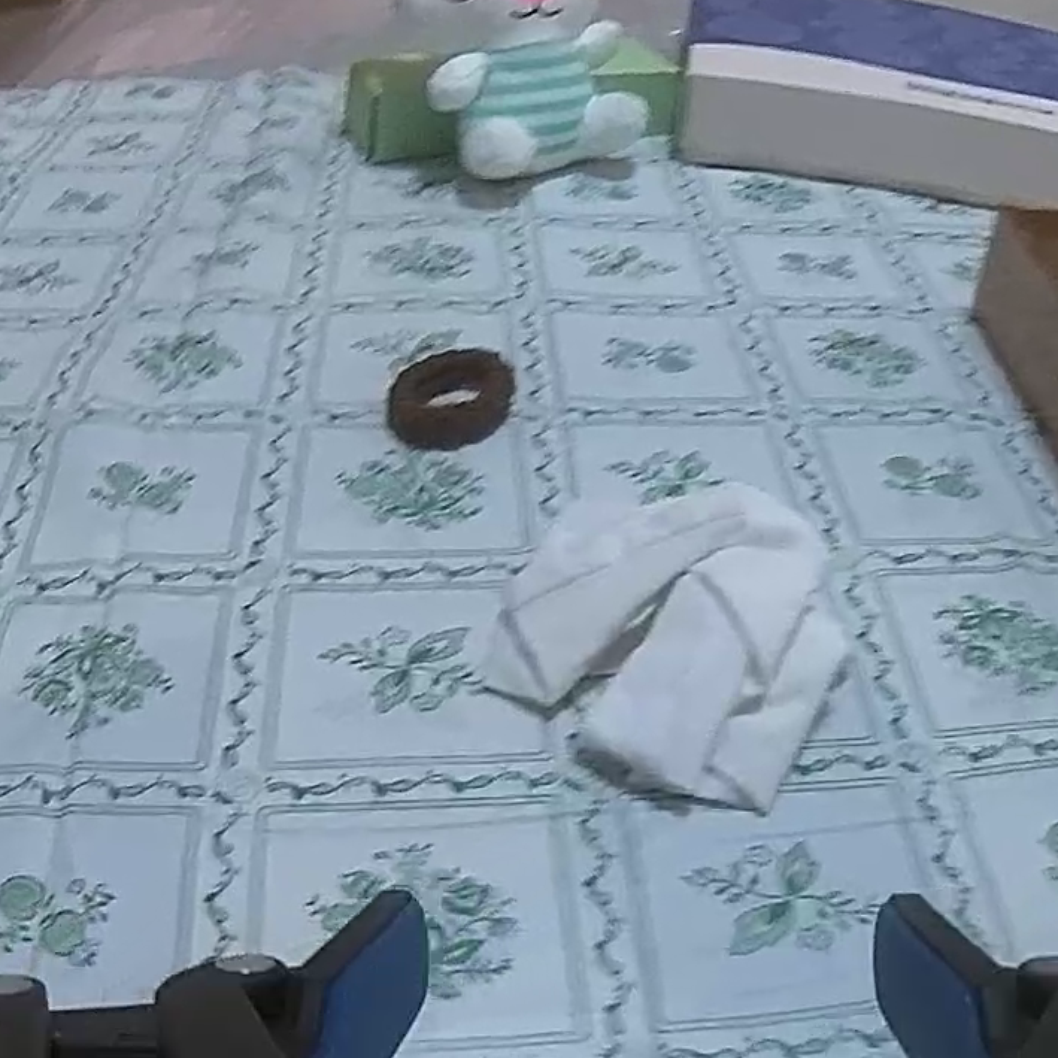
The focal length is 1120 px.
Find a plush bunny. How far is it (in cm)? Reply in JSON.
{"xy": [518, 41], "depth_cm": 52.4}
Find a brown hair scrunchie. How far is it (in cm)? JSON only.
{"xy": [451, 394], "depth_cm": 41.1}
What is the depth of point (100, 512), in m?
0.363
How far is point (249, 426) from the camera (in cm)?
40.3
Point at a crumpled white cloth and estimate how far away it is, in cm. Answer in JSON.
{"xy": [675, 645], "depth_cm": 31.6}
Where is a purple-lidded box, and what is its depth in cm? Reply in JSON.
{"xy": [951, 93], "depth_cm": 60.1}
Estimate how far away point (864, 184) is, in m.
0.616
